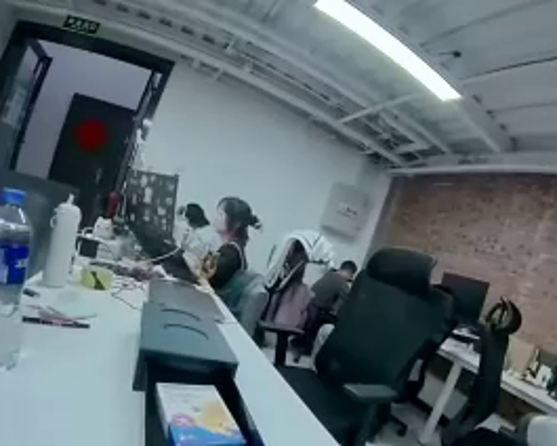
Comparing how far point column 221, row 160 and point column 482, row 354 are from the camera, the farther is point column 221, row 160.
The estimated distance from point column 484, row 112 to point column 482, row 354 is 2.47 m.
Going straight from point column 194, row 272 to point column 221, row 160 covers 2.58 m.
Between point column 194, row 272 and point column 484, row 112, the object deeper in the scene is point column 484, row 112.
Between point column 282, row 76 and point column 345, row 179, the object deeper in the scene is point column 345, row 179.
Looking through the camera, point column 194, row 167 is about 3.67 m away.
